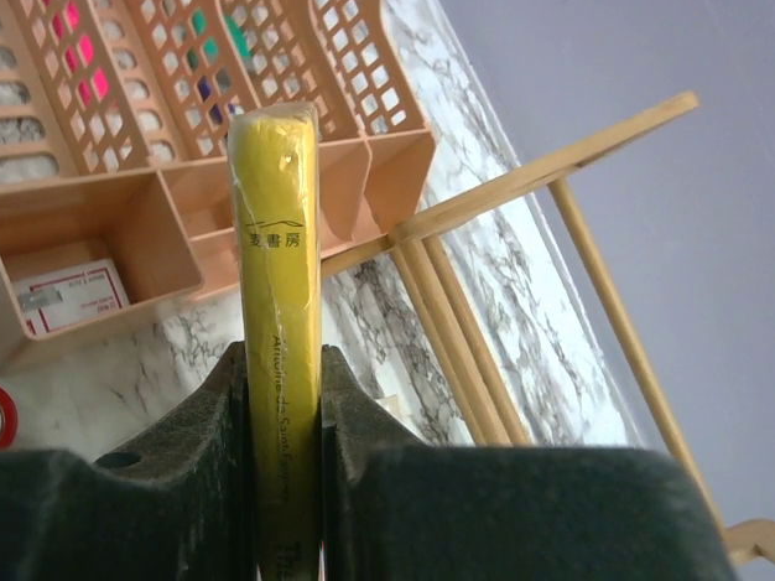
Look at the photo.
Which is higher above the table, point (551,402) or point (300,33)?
point (300,33)
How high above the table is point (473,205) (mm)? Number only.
141
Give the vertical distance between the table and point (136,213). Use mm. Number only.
60
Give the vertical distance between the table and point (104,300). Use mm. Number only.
18
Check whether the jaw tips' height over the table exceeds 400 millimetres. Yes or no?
no
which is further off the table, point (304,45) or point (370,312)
point (304,45)
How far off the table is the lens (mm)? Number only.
311
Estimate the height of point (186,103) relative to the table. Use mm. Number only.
26
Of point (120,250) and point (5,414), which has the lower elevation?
point (120,250)
